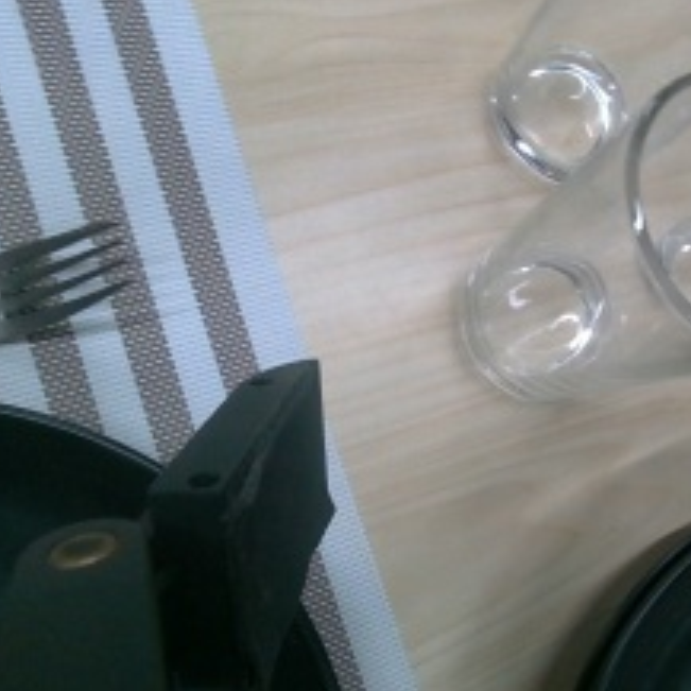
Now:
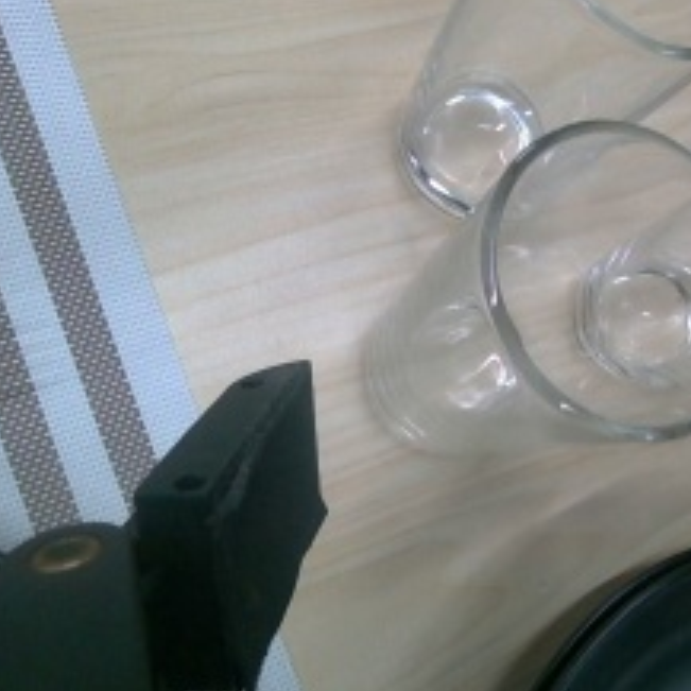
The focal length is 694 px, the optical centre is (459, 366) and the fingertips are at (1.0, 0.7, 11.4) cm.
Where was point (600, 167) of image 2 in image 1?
out of view
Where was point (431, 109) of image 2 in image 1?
[520, 79]
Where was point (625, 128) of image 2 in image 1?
out of view
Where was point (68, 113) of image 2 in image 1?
[194, 65]
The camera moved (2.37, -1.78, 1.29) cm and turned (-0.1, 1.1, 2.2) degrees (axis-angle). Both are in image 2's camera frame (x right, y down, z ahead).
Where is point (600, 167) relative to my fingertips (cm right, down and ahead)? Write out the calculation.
Same point in image 1: out of view, so can't triangulate
Depth by eye ≈ 14.6 cm
Right of the camera = (x - centre x) · depth / focal length = (600 - 459) · 14.6 / 694 = 3.0 cm
Down from the camera = (y - centre y) · depth / focal length = (167 - 366) · 14.6 / 694 = -4.2 cm
Offset = (right, down, depth) - fingertips = (3.0, -4.2, 14.6) - (1.0, 0.7, 11.4) = (2.0, -4.9, 3.2) cm
Would closing now pinch that exact spot? no
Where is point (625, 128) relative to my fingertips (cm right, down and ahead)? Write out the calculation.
Same point in image 1: out of view, so can't triangulate
Depth by eye ≈ 13.5 cm
Right of the camera = (x - centre x) · depth / focal length = (625 - 459) · 13.5 / 694 = 3.2 cm
Down from the camera = (y - centre y) · depth / focal length = (128 - 366) · 13.5 / 694 = -4.6 cm
Offset = (right, down, depth) - fingertips = (3.2, -4.6, 13.5) - (1.0, 0.7, 11.4) = (2.2, -5.3, 2.1) cm
Would closing now pinch that exact spot? no
